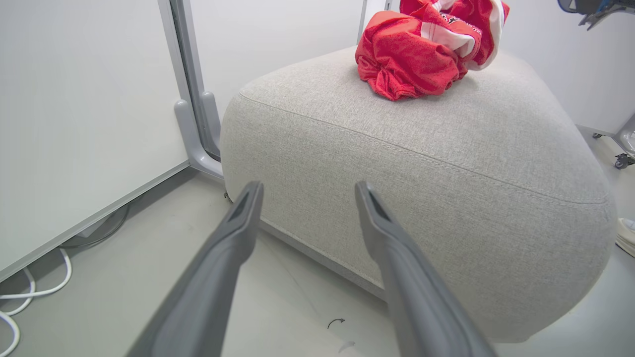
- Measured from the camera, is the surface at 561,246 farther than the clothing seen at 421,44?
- no
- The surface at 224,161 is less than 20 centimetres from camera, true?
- no
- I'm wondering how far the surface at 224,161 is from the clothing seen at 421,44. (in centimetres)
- Around 36.1 centimetres, point to point.
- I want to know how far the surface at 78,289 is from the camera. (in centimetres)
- 44.0 centimetres.
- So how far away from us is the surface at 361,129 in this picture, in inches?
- 11.9 inches from the camera.
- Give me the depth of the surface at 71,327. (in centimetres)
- Roughly 38.9 centimetres from the viewpoint.
